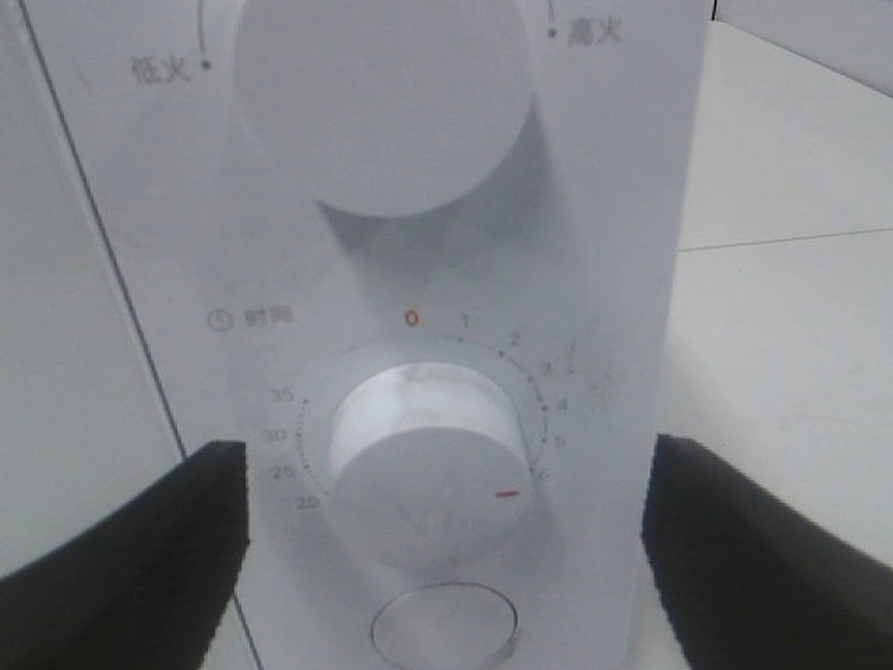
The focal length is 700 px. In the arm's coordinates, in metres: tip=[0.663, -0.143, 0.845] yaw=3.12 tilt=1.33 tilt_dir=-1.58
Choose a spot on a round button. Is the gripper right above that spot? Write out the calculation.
Round button: at (444, 627)
Where the gripper would land: (447, 489)
Offset right in the picture ≈ -0.002 m
Offset up in the picture ≈ 0.014 m (as if seen from straight overhead; perspective puts the point's pixel below the landing spot)
Picture right, in the arm's axes = (cos(yaw), sin(yaw)) = (cos(3.12), sin(3.12)) = (-1.000, 0.022)
Picture up, in the arm's axes = (-sin(yaw), cos(yaw)) = (-0.022, -1.000)
Move = offset right × picture right + offset up × picture up = -0.002 × (-1.000, 0.022) + 0.014 × (-0.022, -1.000) = (0.002, -0.014) m
Target = tip + move = (0.663, -0.143) + (0.002, -0.014) = (0.665, -0.157) m
Distance to move = √(0.002² + (-0.014)²) = 0.014 m
Lined up (within 0.02 m)? 0.014 < 0.02, so yes
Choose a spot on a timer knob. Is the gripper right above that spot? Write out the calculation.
Timer knob: at (429, 471)
Where the gripper would land: (447, 489)
Offset right in the picture ≈ -0.003 m
Offset up in the picture ≈ 0.001 m
Picture right, in the arm's axes = (cos(yaw), sin(yaw)) = (cos(3.12), sin(3.12)) = (-1.000, 0.022)
Picture up, in the arm's axes = (-sin(yaw), cos(yaw)) = (-0.022, -1.000)
Move = offset right × picture right + offset up × picture up = -0.003 × (-1.000, 0.022) + 0.001 × (-0.022, -1.000) = (0.003, -0.001) m
Target = tip + move = (0.663, -0.143) + (0.003, -0.001) = (0.666, -0.144) m
Distance to move = √(0.003² + (-0.001)²) = 0.003 m
Lined up (within 0.02 m)? 0.003 < 0.02, so yes
